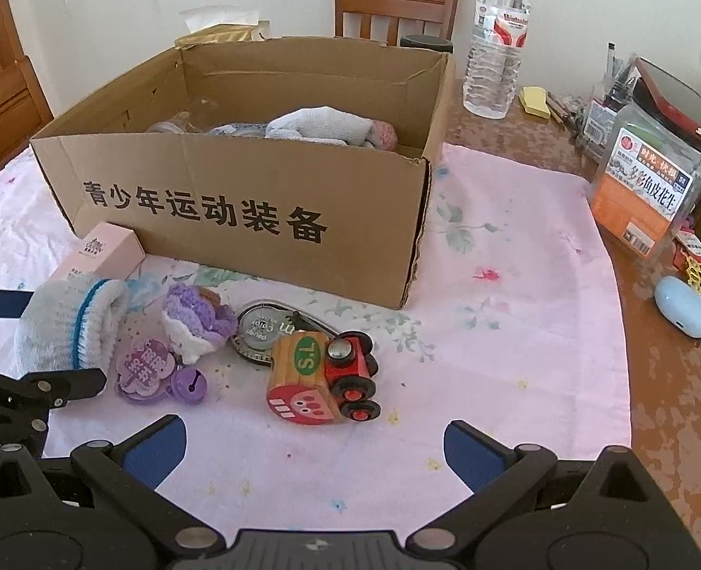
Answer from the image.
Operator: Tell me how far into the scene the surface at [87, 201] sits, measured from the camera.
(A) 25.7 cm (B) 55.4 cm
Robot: (A)
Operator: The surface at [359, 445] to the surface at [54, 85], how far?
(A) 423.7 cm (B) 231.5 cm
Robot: (B)
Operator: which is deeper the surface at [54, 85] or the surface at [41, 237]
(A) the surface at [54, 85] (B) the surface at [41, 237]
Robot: (A)
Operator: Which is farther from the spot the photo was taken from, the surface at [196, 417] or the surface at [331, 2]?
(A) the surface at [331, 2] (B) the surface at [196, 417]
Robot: (A)
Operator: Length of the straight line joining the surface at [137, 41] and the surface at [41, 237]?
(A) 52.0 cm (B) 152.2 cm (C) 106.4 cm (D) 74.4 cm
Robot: (B)
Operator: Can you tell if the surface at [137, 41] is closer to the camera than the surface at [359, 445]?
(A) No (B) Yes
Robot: (A)
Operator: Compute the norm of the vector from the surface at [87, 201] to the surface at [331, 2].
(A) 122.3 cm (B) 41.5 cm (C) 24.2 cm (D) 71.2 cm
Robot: (A)
